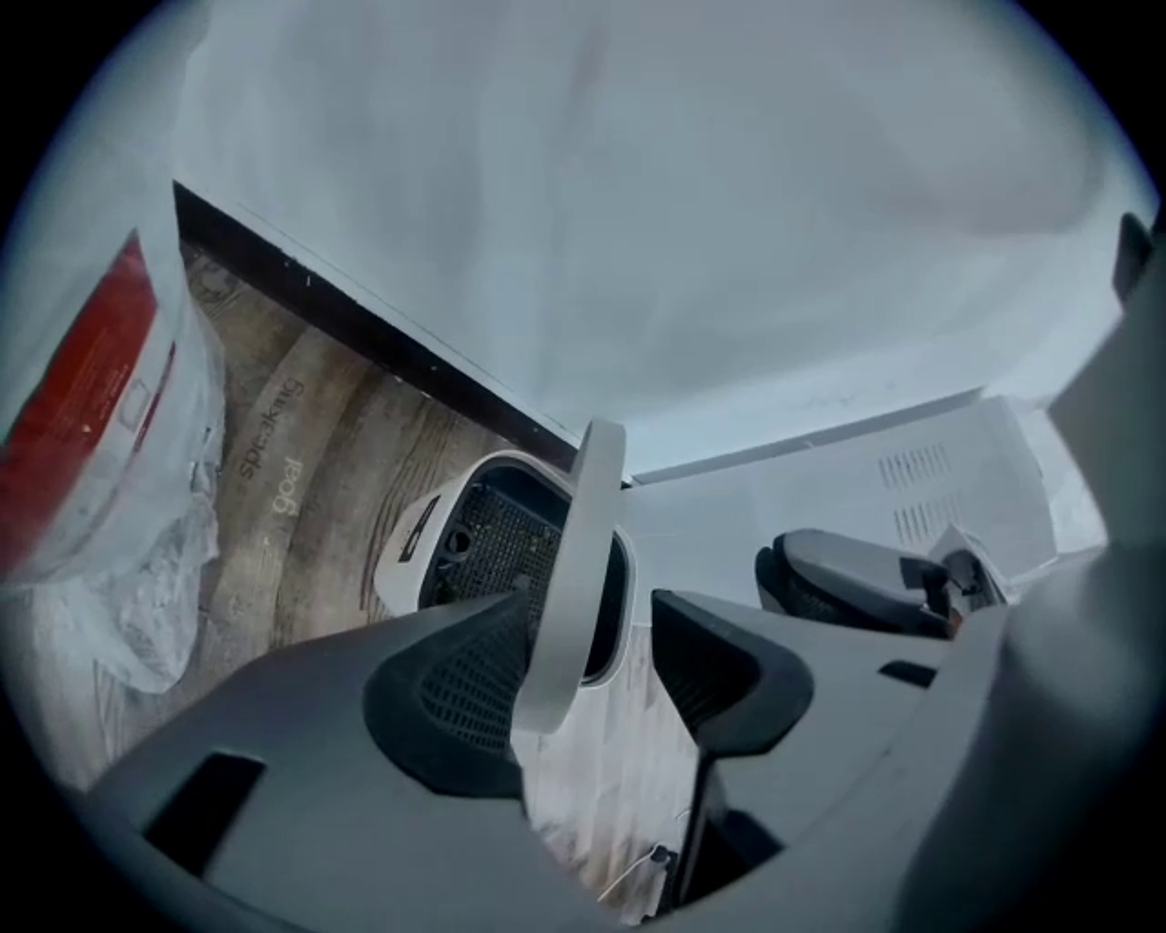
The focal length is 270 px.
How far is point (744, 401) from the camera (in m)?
0.332
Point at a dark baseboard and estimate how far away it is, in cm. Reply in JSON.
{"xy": [450, 394], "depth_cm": 32.9}
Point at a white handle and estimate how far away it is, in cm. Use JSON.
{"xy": [569, 620], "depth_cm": 8.5}
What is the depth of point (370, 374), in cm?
27.3
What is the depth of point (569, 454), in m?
0.460
